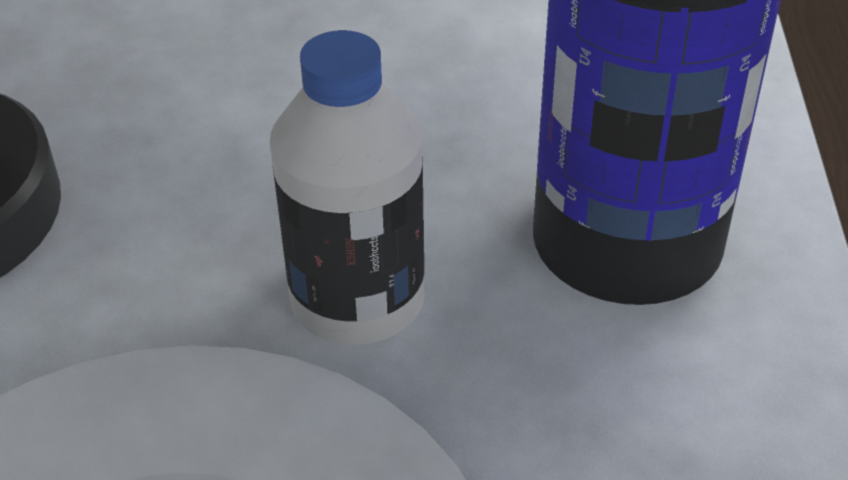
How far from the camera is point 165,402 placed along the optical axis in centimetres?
50.3

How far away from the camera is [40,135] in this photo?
588mm

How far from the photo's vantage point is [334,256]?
0.503 m

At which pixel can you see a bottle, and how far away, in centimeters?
(350,195), 47.9 centimeters

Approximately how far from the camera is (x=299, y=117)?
0.479 meters

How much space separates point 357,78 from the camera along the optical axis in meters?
0.460

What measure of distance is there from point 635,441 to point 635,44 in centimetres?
15.7

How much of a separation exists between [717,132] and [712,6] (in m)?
0.063

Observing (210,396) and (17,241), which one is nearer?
(210,396)

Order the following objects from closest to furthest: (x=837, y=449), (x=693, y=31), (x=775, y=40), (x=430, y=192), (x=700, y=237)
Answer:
(x=693, y=31) < (x=837, y=449) < (x=700, y=237) < (x=430, y=192) < (x=775, y=40)

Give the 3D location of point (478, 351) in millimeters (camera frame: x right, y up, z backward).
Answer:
(23, -47, -537)

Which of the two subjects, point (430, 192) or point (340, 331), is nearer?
point (340, 331)

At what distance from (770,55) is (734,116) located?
20.7 centimetres

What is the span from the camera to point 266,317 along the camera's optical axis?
552 millimetres

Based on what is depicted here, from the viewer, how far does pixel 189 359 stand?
0.513m

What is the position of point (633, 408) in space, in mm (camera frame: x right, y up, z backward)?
(85, -68, -514)

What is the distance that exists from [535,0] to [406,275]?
0.841 feet

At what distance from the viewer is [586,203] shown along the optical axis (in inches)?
20.61
